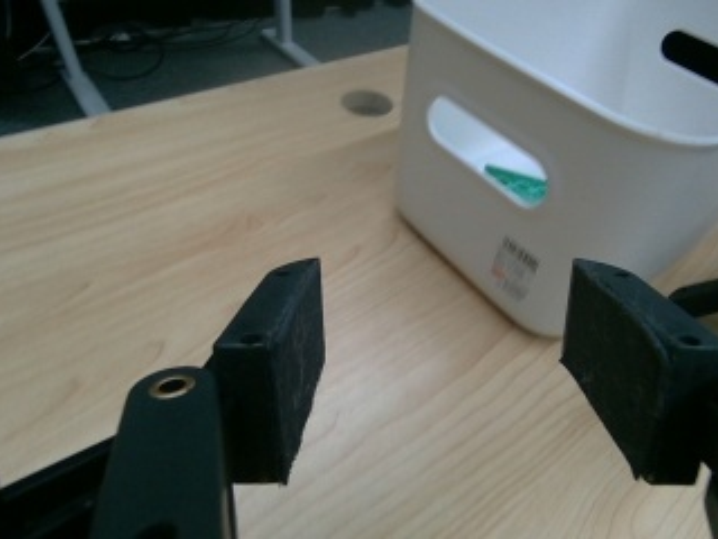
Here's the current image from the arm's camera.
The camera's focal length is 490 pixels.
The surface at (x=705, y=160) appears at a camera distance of 0.183 m.
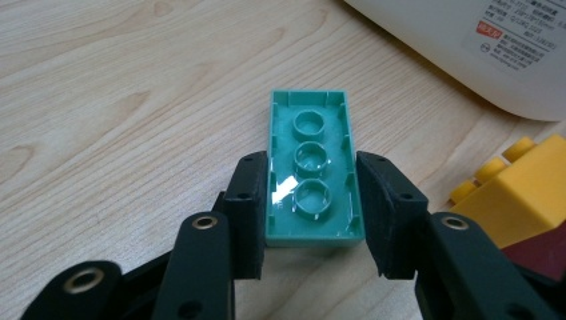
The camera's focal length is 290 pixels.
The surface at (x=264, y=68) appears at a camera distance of 0.149 m.
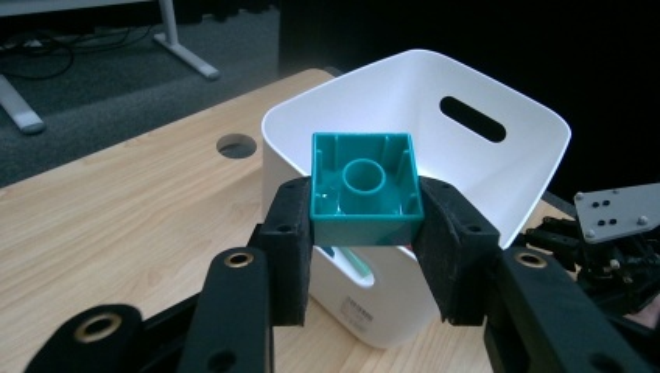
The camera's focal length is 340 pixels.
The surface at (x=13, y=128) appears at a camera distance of 1.213 m.
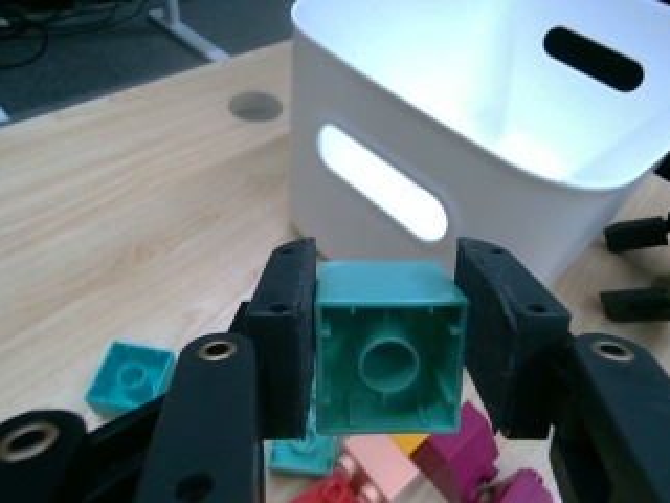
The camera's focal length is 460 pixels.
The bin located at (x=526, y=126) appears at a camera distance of 0.407 m.
